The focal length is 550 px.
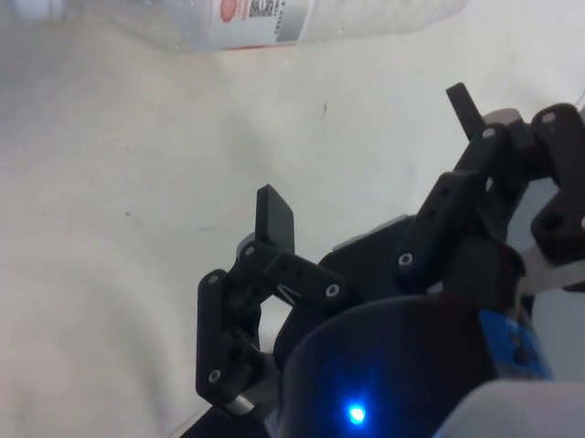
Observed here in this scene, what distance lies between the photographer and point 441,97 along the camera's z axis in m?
0.47

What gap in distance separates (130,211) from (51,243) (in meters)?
0.05

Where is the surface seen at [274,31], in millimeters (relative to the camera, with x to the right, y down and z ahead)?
(-9, -89, 252)

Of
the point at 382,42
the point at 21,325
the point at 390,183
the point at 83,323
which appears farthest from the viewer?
the point at 390,183

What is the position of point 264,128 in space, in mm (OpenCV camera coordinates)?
(-21, -71, 391)

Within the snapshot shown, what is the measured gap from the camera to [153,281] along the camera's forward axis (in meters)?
0.46

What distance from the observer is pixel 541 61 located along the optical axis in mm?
506

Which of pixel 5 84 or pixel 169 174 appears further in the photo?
pixel 169 174

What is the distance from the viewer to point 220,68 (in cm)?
33.4

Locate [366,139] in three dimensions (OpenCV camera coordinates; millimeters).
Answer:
(60, -75, 463)

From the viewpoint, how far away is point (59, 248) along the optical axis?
0.38m

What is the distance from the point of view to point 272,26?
248 mm

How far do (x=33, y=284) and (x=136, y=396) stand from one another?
25.0cm

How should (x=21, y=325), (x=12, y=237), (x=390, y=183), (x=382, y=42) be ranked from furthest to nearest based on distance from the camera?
(x=390, y=183), (x=21, y=325), (x=382, y=42), (x=12, y=237)

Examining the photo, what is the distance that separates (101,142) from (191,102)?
59 millimetres

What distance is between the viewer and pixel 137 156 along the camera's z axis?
1.160ft

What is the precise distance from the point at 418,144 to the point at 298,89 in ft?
0.56

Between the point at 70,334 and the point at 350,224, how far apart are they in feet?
0.90

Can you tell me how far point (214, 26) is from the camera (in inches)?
9.24

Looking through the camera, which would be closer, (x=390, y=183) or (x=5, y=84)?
(x=5, y=84)

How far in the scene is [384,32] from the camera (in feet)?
0.95

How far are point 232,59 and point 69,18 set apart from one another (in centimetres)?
9.6

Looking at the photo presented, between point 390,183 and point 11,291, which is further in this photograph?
point 390,183
